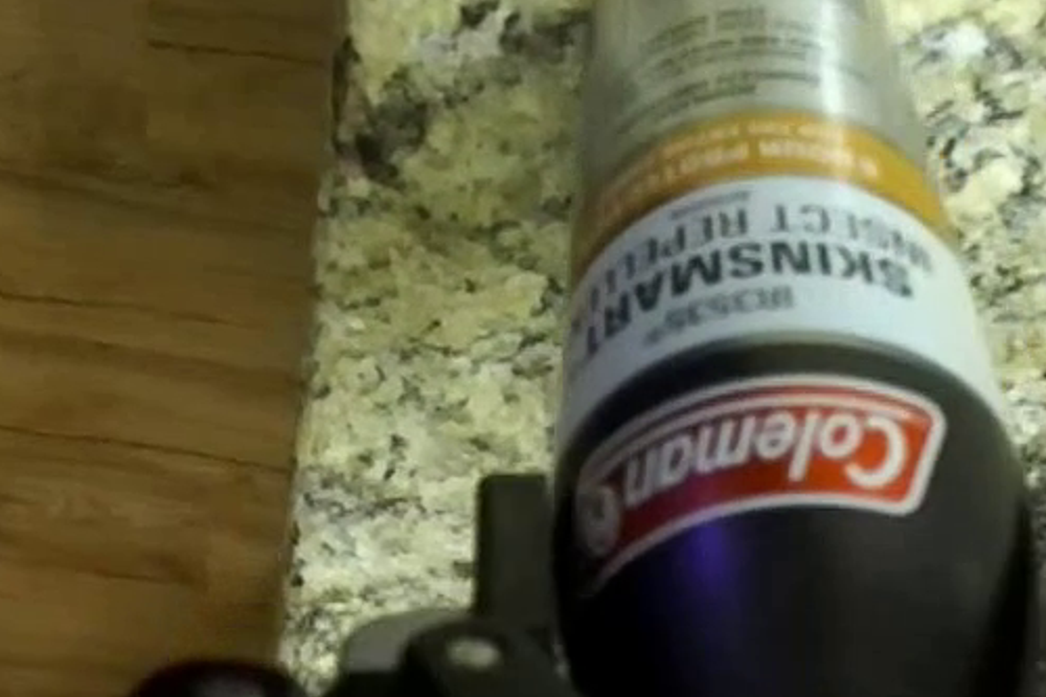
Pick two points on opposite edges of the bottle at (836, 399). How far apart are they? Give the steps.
Real size ≈ 4.7 cm
Opposite edges: (563, 399), (996, 399)
Apparent size = 996 − 563 = 433 px
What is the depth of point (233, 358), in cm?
137.8
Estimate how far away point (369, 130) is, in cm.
29.5
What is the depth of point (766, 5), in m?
0.220
